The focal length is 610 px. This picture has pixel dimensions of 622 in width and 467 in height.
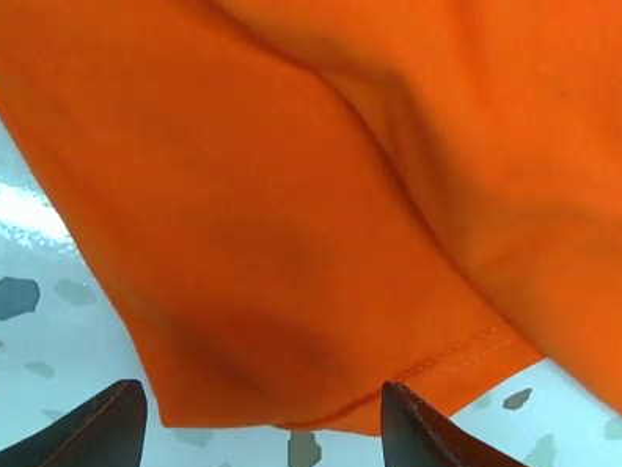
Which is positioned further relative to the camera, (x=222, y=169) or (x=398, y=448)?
(x=222, y=169)

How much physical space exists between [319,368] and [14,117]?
107 millimetres

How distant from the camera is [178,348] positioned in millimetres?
173

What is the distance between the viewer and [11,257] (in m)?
0.164

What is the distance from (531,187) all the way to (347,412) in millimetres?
84

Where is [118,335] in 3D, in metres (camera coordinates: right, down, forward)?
(-0.056, 0.029, 0.173)

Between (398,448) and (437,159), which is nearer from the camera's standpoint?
(398,448)

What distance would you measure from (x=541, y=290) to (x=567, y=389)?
0.148ft

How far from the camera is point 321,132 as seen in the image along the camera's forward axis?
166 millimetres

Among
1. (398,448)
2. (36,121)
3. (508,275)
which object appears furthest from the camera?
(508,275)

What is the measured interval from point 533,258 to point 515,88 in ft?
0.153

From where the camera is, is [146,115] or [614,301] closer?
[146,115]

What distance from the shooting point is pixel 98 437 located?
0.106 m

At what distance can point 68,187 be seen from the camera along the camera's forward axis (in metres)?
0.161

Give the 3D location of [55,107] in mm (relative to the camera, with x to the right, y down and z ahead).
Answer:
(-64, -31, 155)

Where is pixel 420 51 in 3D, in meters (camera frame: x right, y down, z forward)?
(0.026, -0.044, 0.153)

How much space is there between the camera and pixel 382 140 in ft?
0.539

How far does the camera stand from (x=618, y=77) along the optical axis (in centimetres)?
17.3

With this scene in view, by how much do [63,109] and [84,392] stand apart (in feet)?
0.264

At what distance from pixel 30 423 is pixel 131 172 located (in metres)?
0.082

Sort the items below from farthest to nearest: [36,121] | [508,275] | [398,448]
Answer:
1. [508,275]
2. [36,121]
3. [398,448]

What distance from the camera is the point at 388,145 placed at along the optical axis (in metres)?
0.164

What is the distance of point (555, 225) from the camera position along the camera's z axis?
6.78 inches
